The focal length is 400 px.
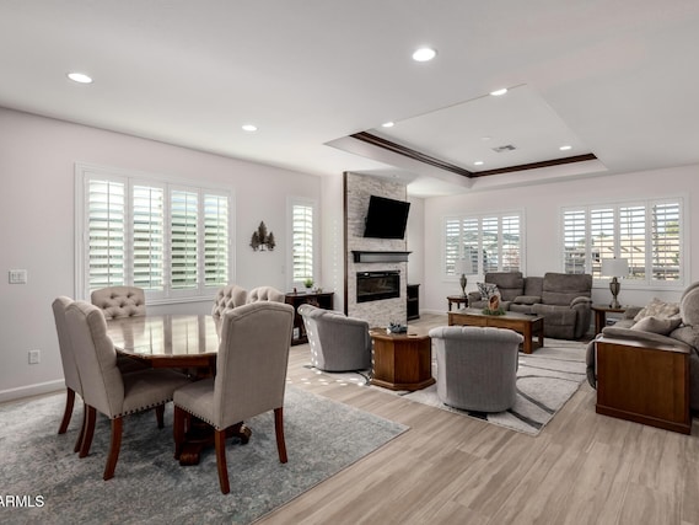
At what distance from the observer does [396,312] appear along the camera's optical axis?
7.26 m

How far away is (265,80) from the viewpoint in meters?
3.12

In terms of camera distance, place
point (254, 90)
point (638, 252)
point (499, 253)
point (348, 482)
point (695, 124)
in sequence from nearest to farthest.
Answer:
1. point (348, 482)
2. point (254, 90)
3. point (695, 124)
4. point (638, 252)
5. point (499, 253)

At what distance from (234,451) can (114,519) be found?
787mm

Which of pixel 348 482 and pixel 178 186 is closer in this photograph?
pixel 348 482

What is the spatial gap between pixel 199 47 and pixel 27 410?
333cm

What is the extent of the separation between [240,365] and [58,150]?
132 inches

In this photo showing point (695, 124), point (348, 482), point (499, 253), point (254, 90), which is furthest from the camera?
point (499, 253)

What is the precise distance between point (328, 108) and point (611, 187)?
546cm

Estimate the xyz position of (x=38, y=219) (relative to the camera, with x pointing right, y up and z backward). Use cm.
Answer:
(-302, 42, -386)

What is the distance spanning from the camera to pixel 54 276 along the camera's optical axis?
3959mm

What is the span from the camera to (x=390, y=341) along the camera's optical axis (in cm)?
386

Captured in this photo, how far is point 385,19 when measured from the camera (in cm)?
231

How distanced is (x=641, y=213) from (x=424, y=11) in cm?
598

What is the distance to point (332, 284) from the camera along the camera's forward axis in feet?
21.0

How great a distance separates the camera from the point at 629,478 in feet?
7.56

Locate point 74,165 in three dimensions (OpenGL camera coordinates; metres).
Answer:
(-2.82, 1.00, -4.07)

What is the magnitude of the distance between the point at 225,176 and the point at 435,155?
3259mm

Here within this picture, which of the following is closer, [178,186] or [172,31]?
[172,31]

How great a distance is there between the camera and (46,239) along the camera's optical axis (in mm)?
3902

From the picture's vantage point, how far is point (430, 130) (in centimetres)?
506

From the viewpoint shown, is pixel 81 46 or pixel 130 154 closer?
pixel 81 46

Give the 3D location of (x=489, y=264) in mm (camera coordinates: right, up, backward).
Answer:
(2855, -50, -8057)
